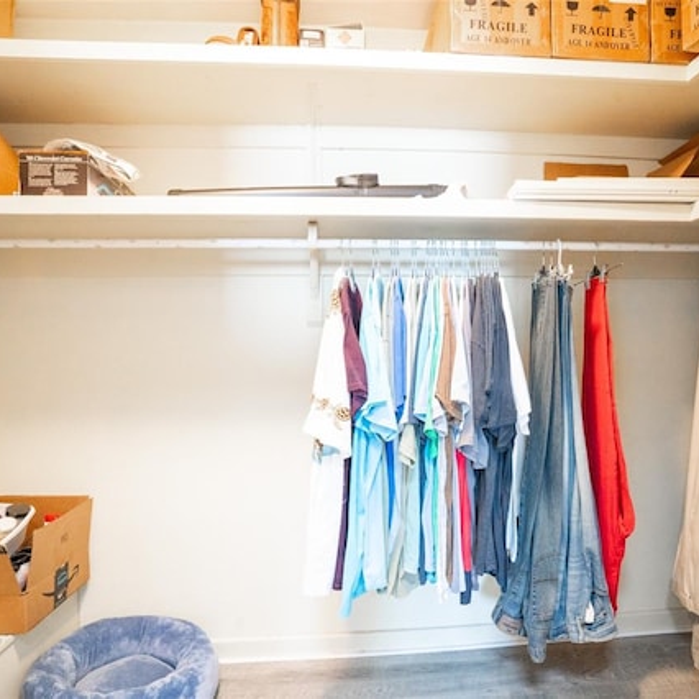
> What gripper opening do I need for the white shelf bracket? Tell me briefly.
Around 0.1 ft, I'd say.
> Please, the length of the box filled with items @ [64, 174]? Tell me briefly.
Around 0.9 ft long.
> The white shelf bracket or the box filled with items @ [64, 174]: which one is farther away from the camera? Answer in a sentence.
I'd go with the white shelf bracket.
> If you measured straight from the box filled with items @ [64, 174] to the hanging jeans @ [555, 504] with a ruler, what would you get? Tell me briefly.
About 4.8 ft apart.
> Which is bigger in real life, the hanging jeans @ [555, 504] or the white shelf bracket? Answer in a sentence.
The hanging jeans are physically larger.
